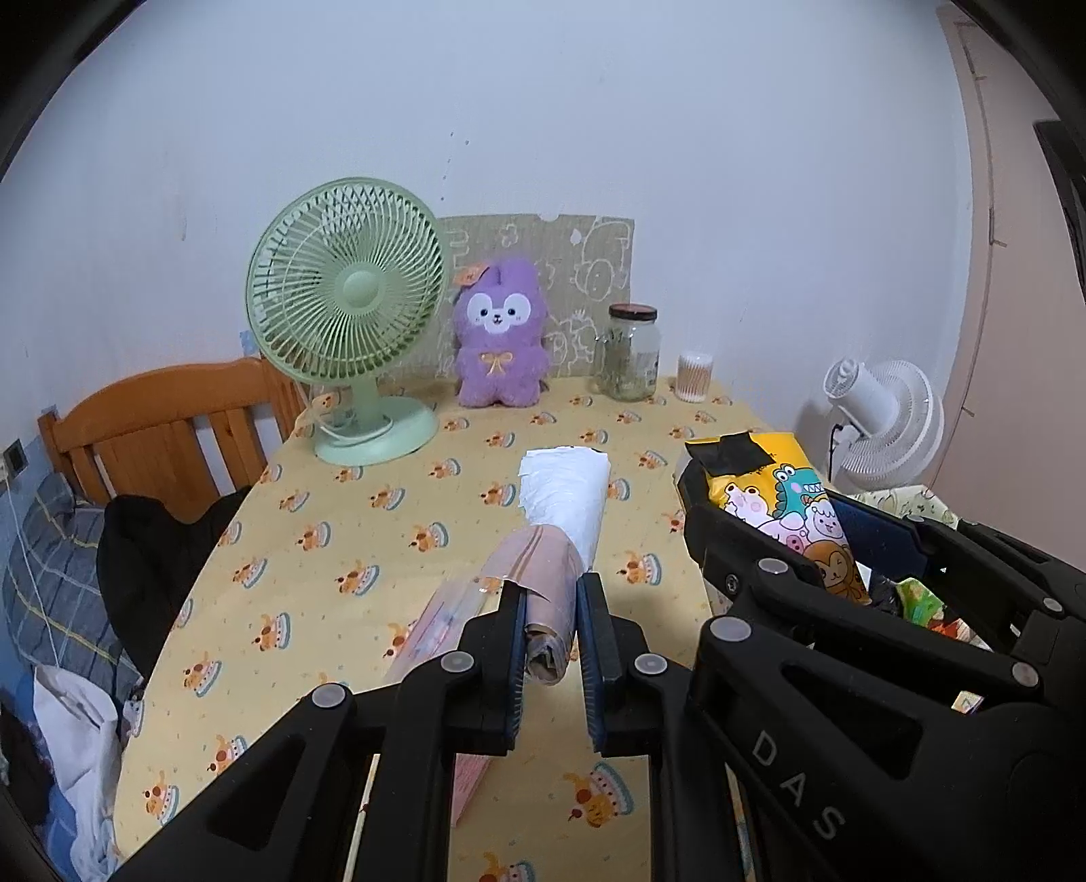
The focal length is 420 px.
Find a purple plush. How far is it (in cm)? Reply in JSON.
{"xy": [499, 317], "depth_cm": 55.0}
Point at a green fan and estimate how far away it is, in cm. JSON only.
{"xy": [348, 273], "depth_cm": 31.6}
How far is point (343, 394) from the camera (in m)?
0.637
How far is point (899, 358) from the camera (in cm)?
75.8
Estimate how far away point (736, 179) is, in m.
0.534
